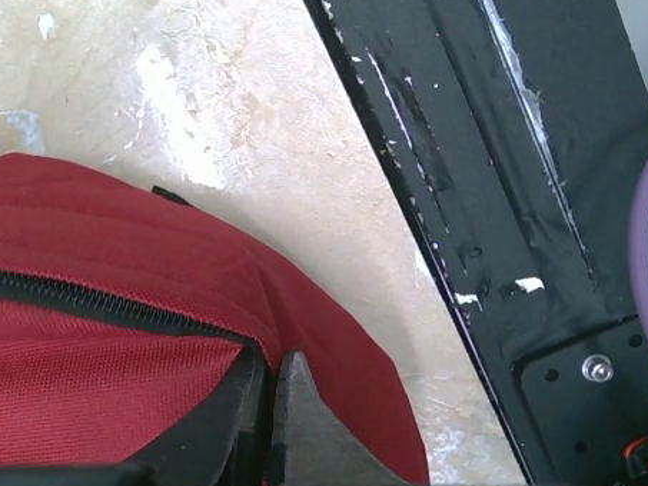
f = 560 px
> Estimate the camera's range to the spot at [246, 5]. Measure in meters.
It's about 0.249 meters away.
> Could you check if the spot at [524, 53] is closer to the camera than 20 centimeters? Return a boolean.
False
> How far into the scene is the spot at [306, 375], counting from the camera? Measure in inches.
Estimated at 4.8 inches.
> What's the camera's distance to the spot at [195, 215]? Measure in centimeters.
Looks like 22.8 centimeters.
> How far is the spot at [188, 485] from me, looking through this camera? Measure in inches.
I'd say 2.5 inches.
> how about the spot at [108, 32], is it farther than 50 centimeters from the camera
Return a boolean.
False
